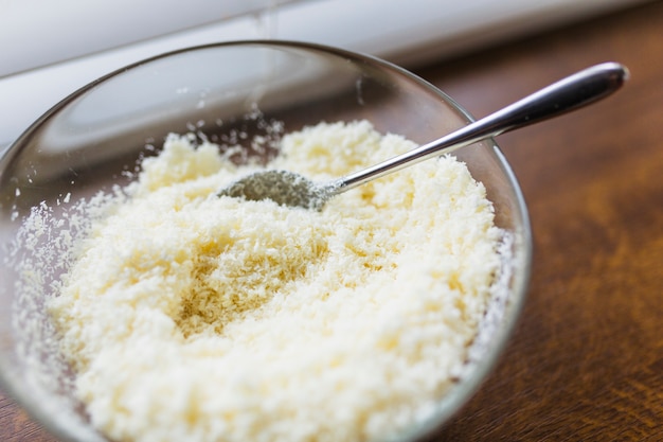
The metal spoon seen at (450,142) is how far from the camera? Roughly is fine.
0.33 metres
